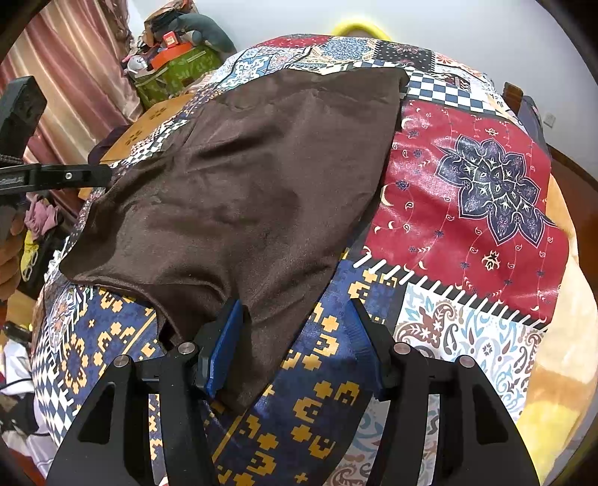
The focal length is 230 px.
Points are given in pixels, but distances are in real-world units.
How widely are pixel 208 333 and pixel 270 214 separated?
80mm

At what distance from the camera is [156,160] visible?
0.590 ft

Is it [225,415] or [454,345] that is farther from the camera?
[454,345]

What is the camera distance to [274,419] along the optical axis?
0.083 metres

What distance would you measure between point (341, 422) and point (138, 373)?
89 mm

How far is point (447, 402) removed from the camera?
0.053 meters

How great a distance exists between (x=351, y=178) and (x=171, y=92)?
162.0 centimetres

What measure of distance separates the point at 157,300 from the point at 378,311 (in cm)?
11.8

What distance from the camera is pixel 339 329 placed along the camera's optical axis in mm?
115

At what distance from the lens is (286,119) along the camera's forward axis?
0.575 feet

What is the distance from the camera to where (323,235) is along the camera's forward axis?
129 millimetres

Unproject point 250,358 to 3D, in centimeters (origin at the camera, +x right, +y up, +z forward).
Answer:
(-2.0, -5.2, 10.0)

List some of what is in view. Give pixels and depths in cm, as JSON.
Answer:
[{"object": "patchwork cover", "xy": [467, 186], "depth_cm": 11.6}, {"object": "plain dark brown garment", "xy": [261, 179], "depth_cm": 15.2}]

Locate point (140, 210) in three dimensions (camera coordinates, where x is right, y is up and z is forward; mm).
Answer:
(-119, 30, 151)

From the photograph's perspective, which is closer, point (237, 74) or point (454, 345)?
point (454, 345)

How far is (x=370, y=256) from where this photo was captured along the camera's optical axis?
0.456 ft

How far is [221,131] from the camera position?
0.634 ft

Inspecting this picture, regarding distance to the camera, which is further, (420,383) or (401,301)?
(401,301)
